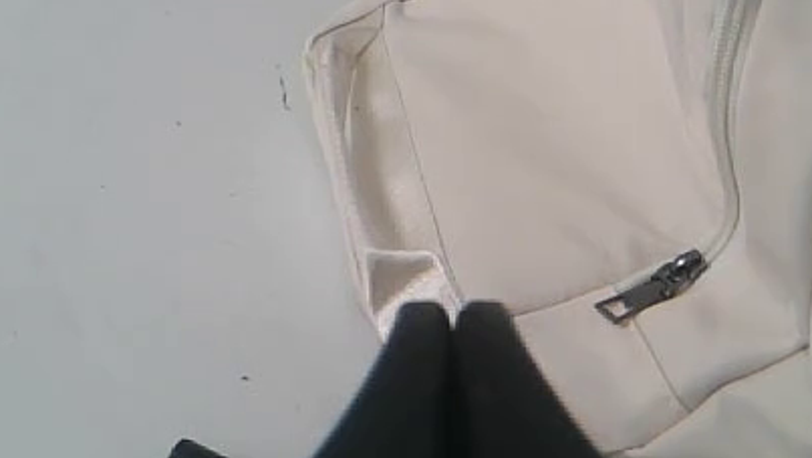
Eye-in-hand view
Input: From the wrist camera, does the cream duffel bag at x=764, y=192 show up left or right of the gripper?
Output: right
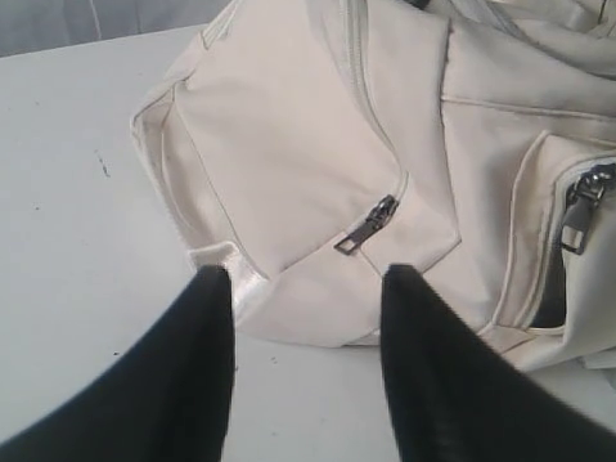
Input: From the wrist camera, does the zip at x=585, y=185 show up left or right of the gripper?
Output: right
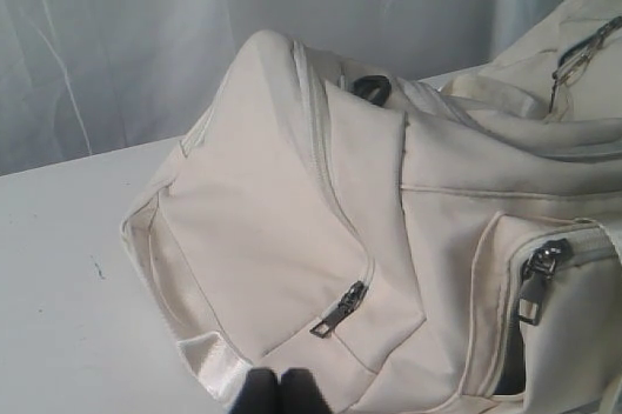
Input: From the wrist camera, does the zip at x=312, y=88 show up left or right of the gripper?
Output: right
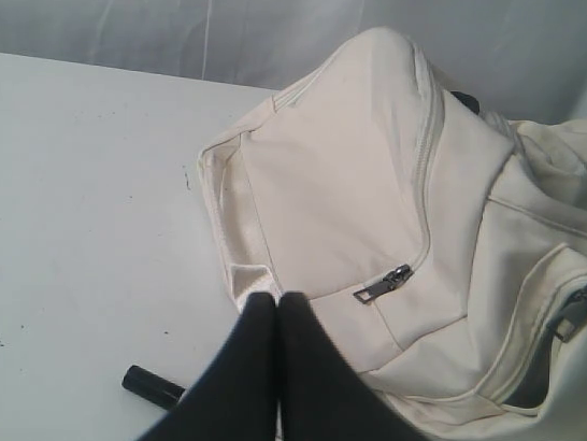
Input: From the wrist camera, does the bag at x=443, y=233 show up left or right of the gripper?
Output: right
